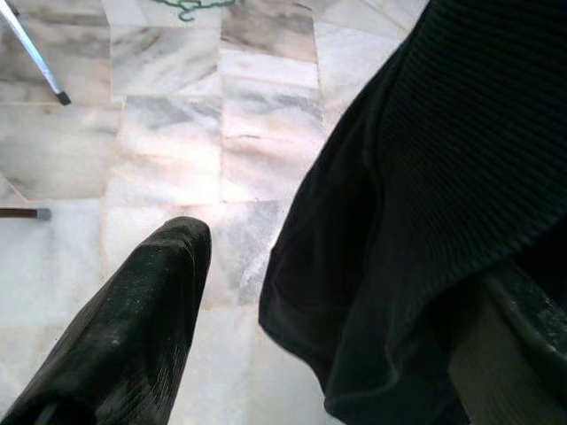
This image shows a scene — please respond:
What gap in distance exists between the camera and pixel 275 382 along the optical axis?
0.681 meters

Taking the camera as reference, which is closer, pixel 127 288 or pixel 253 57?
pixel 127 288

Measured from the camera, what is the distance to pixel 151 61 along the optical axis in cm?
104.9

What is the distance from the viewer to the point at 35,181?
2.711 feet

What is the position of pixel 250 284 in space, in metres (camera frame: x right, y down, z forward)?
(-0.082, 0.157, 0.765)

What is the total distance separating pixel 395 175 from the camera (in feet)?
0.257

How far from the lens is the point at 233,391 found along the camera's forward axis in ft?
2.184

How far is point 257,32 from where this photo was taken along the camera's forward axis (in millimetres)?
1157

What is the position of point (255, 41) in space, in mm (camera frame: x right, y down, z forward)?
(-105, -544, 1136)

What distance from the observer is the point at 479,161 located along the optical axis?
0.063 m

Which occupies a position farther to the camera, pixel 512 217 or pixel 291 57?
pixel 291 57

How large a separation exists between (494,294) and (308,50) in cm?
119.7

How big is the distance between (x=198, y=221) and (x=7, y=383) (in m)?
0.778

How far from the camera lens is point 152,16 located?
3.796 feet

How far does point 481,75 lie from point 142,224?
2.712 ft

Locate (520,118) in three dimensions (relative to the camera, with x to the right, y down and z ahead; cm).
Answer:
(3.8, -1.5, 5.8)

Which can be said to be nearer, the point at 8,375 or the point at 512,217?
the point at 512,217

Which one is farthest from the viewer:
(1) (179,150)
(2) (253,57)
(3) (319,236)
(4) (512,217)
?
(2) (253,57)

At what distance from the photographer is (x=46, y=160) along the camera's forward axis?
33.61 inches

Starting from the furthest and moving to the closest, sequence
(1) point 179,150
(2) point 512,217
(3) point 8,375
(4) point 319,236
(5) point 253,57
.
(5) point 253,57 > (1) point 179,150 > (3) point 8,375 > (4) point 319,236 > (2) point 512,217

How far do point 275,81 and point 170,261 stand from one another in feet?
3.474

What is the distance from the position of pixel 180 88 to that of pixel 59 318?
655 millimetres

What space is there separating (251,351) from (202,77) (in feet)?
2.507
